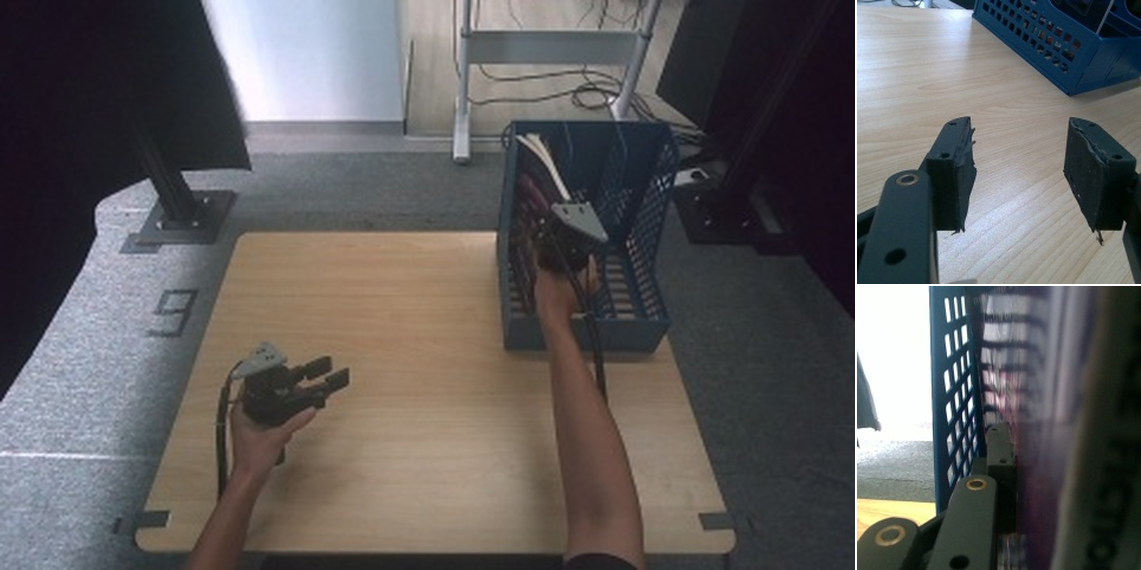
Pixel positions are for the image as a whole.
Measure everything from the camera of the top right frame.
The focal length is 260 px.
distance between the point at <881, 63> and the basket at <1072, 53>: 24.8 centimetres
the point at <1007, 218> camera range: 20.1 centimetres
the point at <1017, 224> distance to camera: 19.9 centimetres
